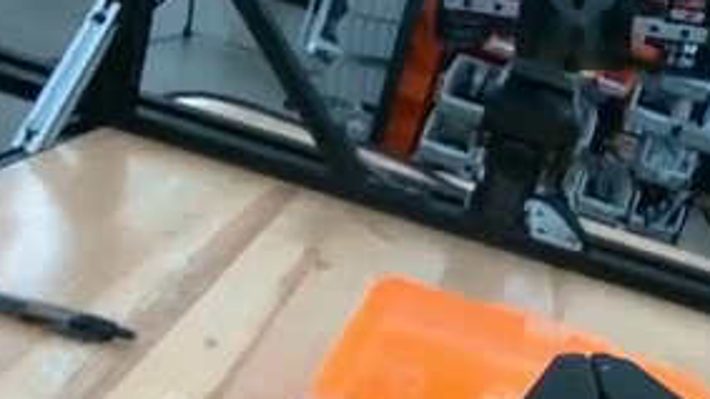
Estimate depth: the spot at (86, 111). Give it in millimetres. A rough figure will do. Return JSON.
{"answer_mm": 756}

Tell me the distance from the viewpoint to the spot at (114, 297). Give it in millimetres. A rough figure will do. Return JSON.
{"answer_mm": 495}

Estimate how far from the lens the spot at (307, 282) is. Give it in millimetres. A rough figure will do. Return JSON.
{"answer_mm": 577}

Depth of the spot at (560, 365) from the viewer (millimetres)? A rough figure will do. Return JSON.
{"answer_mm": 95}

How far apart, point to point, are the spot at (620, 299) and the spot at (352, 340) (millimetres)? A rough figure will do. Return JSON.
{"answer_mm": 327}

